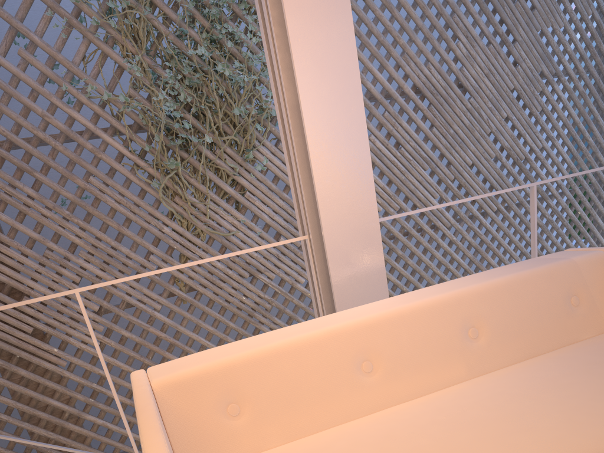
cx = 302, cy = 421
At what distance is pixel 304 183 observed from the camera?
1163mm

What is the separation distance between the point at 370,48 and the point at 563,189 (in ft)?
6.00

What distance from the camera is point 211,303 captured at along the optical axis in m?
2.68

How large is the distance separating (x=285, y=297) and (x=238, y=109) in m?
0.95

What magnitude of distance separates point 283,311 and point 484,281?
2.00 metres

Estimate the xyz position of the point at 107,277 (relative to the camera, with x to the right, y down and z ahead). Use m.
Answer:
(-0.95, -0.70, 2.36)

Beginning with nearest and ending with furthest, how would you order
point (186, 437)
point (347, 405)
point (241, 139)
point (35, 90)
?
point (186, 437) → point (347, 405) → point (35, 90) → point (241, 139)

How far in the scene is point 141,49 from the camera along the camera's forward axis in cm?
219

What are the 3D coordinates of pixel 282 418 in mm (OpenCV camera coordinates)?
(-31, -5, 791)

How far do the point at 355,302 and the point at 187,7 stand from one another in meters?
2.00

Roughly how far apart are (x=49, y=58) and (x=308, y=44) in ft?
5.72

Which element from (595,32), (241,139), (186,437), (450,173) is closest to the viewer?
(186,437)

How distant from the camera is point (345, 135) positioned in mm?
1086

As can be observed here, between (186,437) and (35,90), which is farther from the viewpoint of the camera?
(35,90)

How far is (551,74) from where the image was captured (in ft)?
10.7

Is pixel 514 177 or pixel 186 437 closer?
pixel 186 437

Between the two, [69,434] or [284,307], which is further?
[284,307]

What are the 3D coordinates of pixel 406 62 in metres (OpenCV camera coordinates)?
(0.60, -2.05, 2.78)

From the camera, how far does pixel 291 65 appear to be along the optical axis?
1.08 meters

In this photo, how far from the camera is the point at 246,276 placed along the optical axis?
268 cm

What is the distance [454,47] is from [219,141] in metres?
1.63

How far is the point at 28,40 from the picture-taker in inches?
123

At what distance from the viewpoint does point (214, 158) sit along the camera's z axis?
8.01 ft
